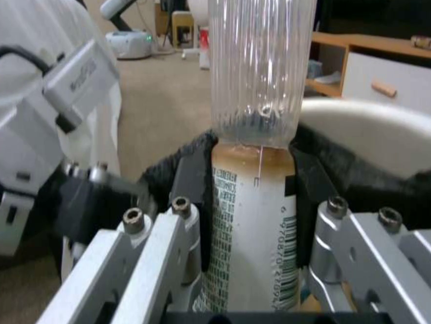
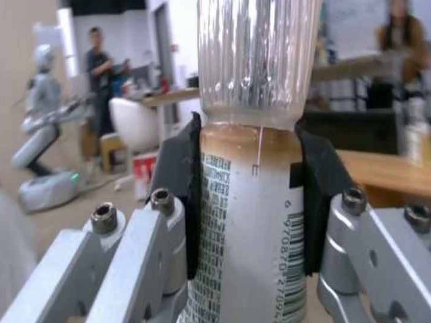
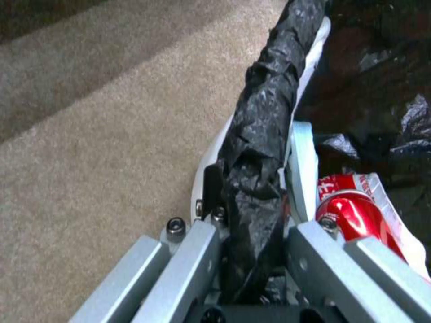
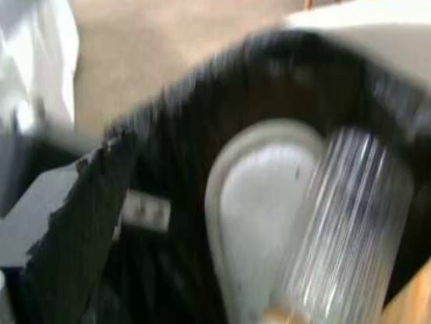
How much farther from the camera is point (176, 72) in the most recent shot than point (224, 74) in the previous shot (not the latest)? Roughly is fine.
967 mm
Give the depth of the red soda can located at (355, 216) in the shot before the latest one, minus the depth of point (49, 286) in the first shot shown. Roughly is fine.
-448 mm
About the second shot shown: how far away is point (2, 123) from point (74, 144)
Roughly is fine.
986 mm
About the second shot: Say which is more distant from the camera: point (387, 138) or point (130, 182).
point (130, 182)
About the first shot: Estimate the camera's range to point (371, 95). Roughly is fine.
1119 mm
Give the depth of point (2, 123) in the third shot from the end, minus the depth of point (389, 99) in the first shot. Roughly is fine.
1951 mm
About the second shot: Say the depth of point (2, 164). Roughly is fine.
2990 mm
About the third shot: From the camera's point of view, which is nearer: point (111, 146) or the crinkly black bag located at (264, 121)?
the crinkly black bag located at (264, 121)
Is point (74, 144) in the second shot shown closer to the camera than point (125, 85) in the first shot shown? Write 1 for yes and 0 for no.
0
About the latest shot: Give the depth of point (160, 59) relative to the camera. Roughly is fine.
1528 mm
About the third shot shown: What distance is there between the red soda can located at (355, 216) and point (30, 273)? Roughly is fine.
385 mm
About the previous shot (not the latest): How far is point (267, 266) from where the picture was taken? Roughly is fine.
85 mm
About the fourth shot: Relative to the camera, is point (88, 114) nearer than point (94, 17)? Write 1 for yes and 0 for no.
1
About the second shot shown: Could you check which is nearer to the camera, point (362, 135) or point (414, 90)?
point (362, 135)
